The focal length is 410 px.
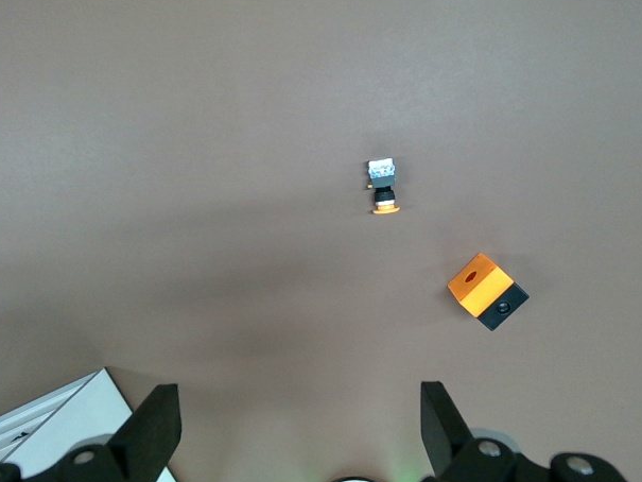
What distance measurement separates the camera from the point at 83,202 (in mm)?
633

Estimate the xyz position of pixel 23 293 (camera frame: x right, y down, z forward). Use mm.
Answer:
(-490, 87, 678)

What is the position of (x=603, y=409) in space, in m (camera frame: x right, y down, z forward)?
(0.466, 0.278, 0.665)

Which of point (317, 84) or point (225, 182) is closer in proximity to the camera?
point (317, 84)

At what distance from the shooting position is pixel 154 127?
0.60 meters

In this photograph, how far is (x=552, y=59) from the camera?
54.3cm

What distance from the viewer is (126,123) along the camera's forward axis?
0.60 meters

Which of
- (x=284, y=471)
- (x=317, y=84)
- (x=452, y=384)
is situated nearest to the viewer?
(x=317, y=84)

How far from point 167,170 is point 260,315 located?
0.872ft

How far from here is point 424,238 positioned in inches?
24.20

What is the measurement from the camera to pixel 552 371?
0.65 m

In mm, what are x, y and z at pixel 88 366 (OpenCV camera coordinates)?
(-398, 216, 705)

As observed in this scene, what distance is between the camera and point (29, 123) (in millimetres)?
609

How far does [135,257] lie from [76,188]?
135 mm

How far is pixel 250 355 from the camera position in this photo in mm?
680

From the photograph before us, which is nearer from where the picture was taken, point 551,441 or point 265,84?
point 265,84

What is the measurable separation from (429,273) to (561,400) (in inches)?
12.52

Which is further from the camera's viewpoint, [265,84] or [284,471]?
[284,471]

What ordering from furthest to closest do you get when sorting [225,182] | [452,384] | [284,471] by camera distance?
[284,471], [452,384], [225,182]

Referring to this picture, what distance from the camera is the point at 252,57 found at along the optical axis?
56.8 cm

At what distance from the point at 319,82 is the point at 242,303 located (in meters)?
0.35

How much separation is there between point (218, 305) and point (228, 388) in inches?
5.96

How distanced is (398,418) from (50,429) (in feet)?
1.70
